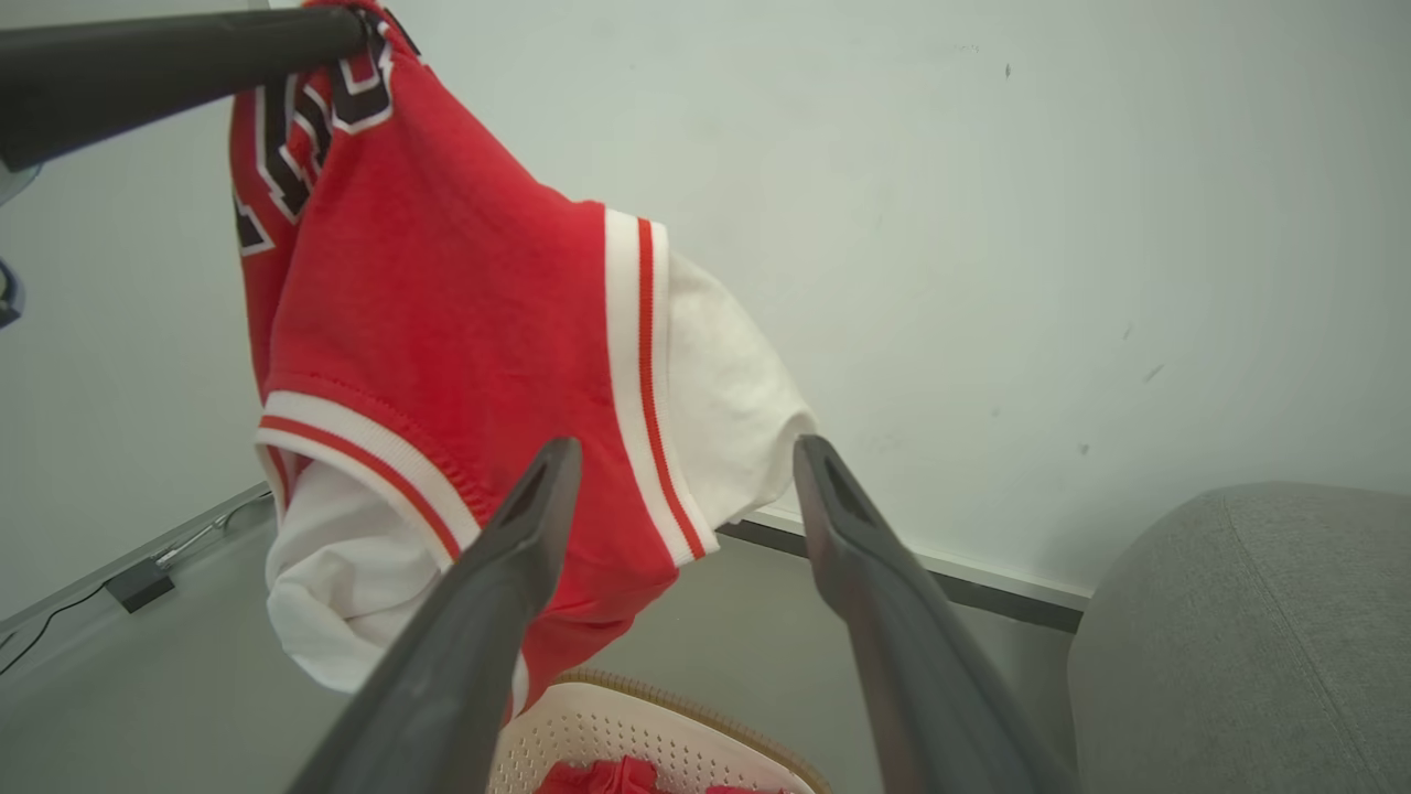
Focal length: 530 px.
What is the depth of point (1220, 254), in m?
0.412
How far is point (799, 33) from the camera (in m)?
0.469
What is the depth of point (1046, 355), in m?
0.503
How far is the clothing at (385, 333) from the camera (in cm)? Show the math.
Physical size ≈ 17.8 cm
Edge pixels: (231, 159), (633, 615)
Size in pixels = √((633 - 231)² + (615 - 159)²) = 608 px
Distance = focal length × physical size / size in pixels = 530 × 17.8 / 608 = 15.5 cm
